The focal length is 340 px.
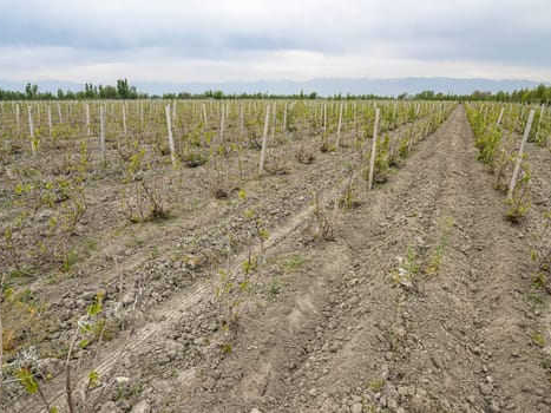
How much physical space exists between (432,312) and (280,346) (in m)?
1.52

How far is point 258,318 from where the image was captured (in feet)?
10.6

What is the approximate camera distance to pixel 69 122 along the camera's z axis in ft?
54.1

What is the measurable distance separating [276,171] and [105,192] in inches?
144

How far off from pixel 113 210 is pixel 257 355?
3.96m

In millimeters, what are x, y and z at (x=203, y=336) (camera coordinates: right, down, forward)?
(-633, 1143, 2987)

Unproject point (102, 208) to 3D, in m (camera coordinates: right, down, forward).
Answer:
(-2.89, 0.03, 5.67)

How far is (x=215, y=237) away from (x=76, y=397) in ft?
8.67

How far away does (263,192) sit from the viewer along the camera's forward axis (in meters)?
6.79

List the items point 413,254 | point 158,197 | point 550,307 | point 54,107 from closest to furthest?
1. point 550,307
2. point 413,254
3. point 158,197
4. point 54,107

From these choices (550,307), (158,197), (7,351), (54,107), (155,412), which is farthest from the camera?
(54,107)

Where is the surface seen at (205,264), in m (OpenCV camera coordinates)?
(-0.87, 0.73, 4.25)

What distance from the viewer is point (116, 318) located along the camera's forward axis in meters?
3.20

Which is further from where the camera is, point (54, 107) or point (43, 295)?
point (54, 107)

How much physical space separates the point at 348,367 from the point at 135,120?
16.6 m

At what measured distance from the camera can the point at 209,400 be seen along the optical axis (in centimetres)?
241

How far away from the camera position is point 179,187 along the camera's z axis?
678cm

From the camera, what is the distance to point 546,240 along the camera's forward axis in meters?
4.66

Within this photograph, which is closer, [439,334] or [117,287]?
[439,334]

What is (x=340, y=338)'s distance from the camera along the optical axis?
303 cm

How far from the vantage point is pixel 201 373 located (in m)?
2.61

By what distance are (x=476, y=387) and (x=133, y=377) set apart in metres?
2.61
